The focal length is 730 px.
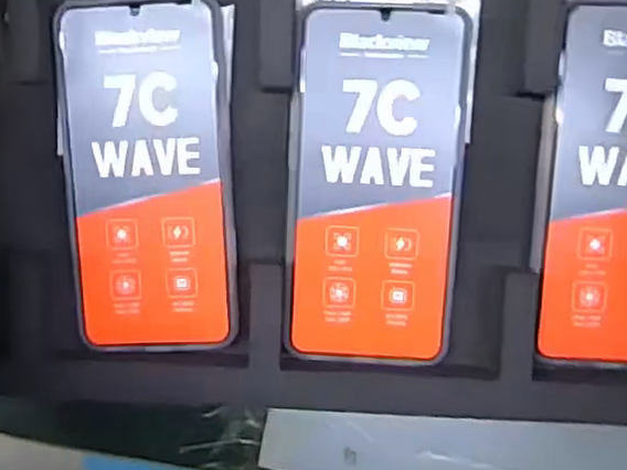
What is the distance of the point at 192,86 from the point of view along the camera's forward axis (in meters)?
0.335

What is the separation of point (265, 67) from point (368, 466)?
229 mm

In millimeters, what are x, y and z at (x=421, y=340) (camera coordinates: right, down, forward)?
(51, 50, 351)

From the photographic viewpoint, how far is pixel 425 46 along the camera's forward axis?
1.100 feet

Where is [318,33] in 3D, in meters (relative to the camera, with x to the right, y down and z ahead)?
(0.002, -0.091, 0.334)

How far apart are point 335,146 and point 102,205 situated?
0.373 feet

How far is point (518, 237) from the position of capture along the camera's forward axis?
0.353 meters

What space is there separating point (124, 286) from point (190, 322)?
3.6 centimetres

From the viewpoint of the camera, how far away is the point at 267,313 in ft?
1.119

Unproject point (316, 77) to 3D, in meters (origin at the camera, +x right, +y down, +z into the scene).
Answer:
(0.001, -0.072, 0.337)

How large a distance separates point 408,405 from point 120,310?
0.470 ft

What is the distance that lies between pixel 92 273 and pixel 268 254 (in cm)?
8.6

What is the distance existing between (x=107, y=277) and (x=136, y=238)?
0.024 meters

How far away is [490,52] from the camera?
0.346 meters

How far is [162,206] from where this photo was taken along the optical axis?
34.3cm

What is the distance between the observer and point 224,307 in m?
0.349

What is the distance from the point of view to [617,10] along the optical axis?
1.094 ft

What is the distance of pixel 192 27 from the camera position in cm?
33.2
